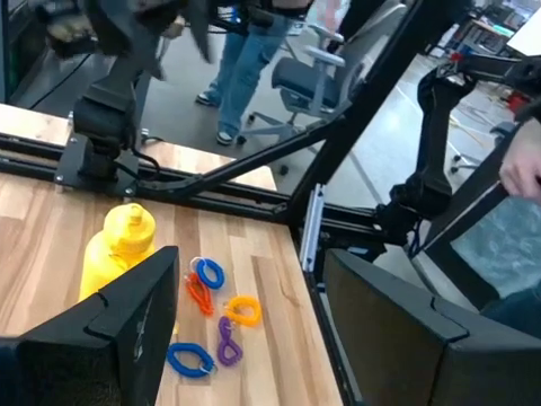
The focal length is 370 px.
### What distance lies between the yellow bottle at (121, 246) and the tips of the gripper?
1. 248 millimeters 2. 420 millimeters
1

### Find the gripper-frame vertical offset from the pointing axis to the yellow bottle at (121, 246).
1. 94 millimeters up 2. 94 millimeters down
2

